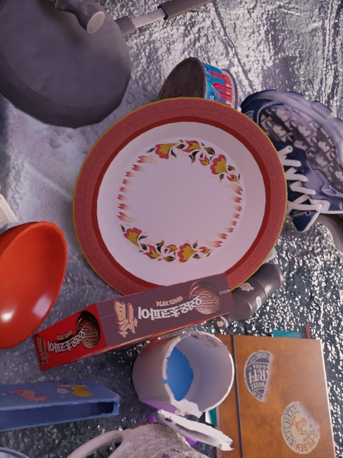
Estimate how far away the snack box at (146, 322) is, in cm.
61.4
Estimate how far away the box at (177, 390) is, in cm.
62.0
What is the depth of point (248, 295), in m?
0.750
